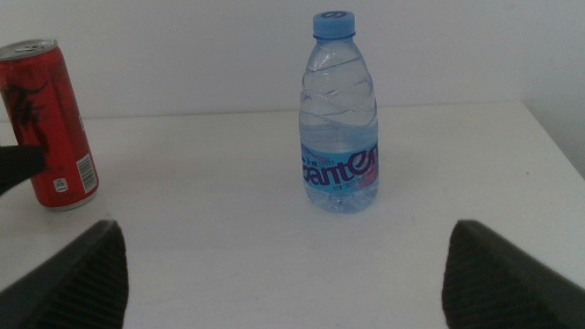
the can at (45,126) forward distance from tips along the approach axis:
0.312 m
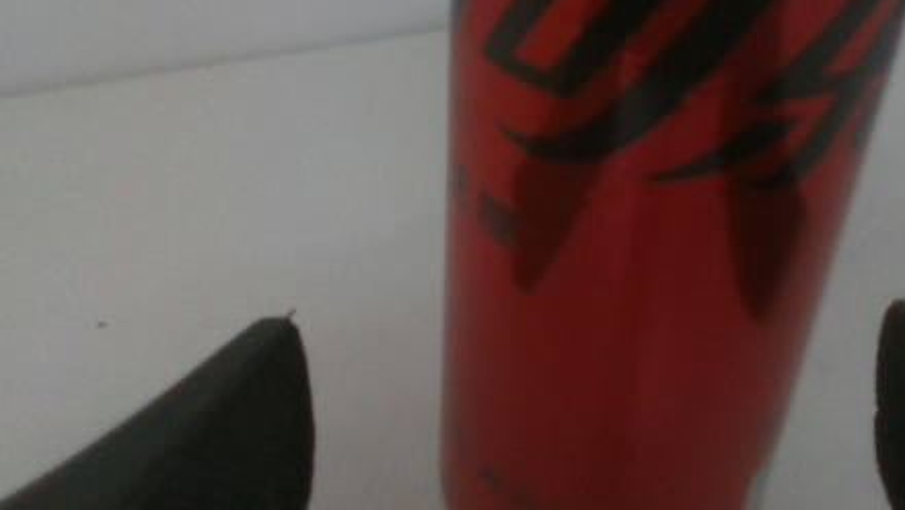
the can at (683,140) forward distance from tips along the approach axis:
0.038 m
